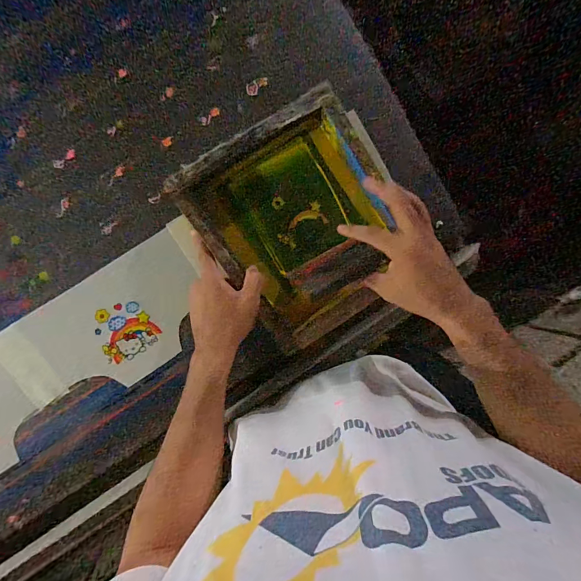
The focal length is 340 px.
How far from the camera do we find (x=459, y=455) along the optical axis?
0.28m

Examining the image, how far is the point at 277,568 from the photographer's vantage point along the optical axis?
0.685 feet

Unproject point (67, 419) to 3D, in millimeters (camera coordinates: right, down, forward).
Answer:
(-313, 181, 476)

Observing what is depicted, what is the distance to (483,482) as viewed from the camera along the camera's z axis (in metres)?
0.24

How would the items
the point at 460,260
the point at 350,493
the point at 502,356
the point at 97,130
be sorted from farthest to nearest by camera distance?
the point at 460,260 > the point at 97,130 > the point at 502,356 > the point at 350,493

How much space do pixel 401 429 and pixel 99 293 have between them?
0.41 meters

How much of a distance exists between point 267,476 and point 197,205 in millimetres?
317

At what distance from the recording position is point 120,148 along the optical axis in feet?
1.49

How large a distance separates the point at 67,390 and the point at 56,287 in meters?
0.14

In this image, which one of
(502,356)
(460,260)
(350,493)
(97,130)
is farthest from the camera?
(460,260)

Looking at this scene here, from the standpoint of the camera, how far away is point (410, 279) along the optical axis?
14.74 inches

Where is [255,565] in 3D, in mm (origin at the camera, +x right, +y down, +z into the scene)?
(-22, 173, 213)

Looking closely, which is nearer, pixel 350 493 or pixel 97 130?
pixel 350 493

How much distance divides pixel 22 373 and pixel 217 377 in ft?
0.92

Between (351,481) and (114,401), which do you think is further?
(114,401)

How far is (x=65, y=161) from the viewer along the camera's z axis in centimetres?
44.3

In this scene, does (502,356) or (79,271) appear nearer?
(502,356)

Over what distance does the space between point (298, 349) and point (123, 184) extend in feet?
1.08

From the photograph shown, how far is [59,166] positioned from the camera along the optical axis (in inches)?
17.45

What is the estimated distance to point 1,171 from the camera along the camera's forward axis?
1.417 feet

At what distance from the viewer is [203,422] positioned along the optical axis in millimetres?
406

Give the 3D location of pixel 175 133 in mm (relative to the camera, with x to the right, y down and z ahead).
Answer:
(-156, -214, 462)

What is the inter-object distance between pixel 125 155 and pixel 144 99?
0.08m
